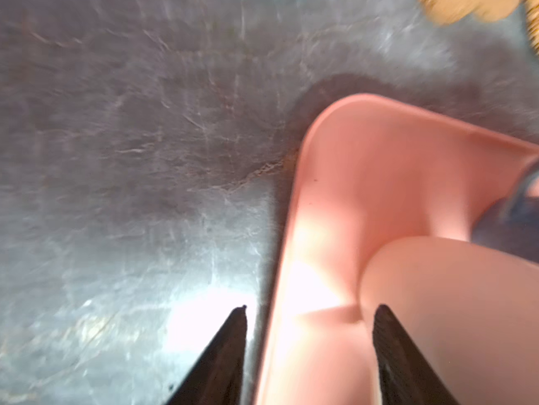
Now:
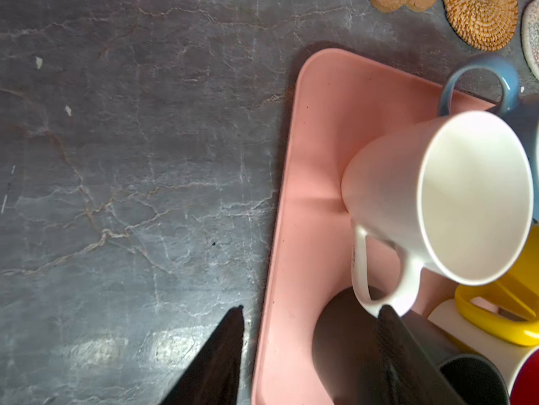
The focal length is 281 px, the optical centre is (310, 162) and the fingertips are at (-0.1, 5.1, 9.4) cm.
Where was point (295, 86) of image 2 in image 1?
[300, 151]
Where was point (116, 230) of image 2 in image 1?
[16, 391]
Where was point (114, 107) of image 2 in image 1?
out of view
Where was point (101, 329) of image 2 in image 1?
out of view
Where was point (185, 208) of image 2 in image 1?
[125, 346]
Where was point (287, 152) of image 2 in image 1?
[285, 250]
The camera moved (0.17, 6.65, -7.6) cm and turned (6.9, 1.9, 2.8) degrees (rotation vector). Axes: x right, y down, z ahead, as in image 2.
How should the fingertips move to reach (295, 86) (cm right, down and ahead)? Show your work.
Same point in image 1: (300, 151)
Lens distortion: small
With the camera's turn undone = (300, 151) rotated by (-6.9, -1.9, -2.8) degrees = (291, 186)
Disparity in y = 186 - 86 = 100 px
Pixels from centre = 186 - 162 = 24 px
Depth = (focal length * move down - pixels from centre * move ahead) / disparity = (281 * 6.65 - 24 * (-7.6)) / 100 = (1868.65 - (-182.4)) / 100 = 2051.05 / 100 = 20.5 cm
Right of the camera: about -1.1 cm
Down from the camera: about -5.2 cm
Offset = (right, down, depth) - fingertips = (-1.1, -5.2, 20.5) - (-0.1, 5.1, 9.4) = (-1.0, -10.3, 11.1) cm
Between the fingers? no
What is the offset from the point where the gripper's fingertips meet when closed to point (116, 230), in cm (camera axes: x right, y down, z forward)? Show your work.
Same point in image 1: (16, 391)
Lens distortion: small
With the camera's turn undone = (16, 391) rotated by (-6.9, -1.9, -2.8) degrees = (-29, 482)
Disparity in y = 482 - 230 = 252 px
Pixels from centre = 482 - 162 = 320 px
Depth = (focal length * move down - pixels from centre * move ahead) / disparity = (281 * 6.65 - 320 * (-7.6)) / 252 = (1868.65 - (-2432)) / 252 = 4300.65 / 252 = 17.1 cm
Right of the camera: about -11.8 cm
Down from the camera: about 3.9 cm
Offset = (right, down, depth) - fingertips = (-11.8, 3.9, 17.1) - (-0.1, 5.1, 9.4) = (-11.7, -1.2, 7.7) cm
Between the fingers? no
